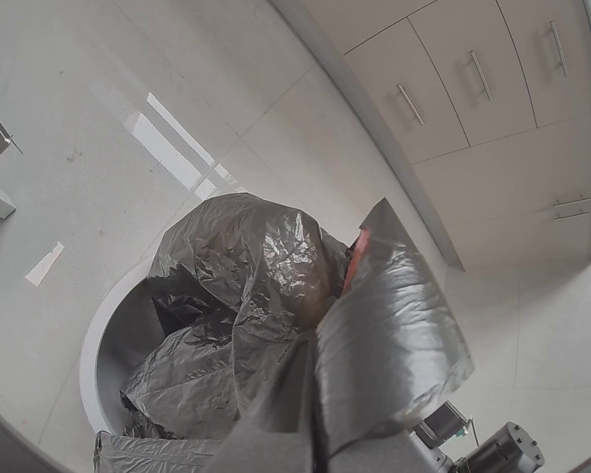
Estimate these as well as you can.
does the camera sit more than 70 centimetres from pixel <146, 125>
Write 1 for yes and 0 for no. 0
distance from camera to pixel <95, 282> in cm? The z-distance from the camera to pixel <95, 282> is 32.2 centimetres.
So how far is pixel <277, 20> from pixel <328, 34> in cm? Straight-line distance, pixel <277, 20> to pixel <328, 34>: 18.0 centimetres.
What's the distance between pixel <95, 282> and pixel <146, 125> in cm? Measured point to point, pixel <95, 282> and pixel <146, 125> are 27.5 centimetres apart.
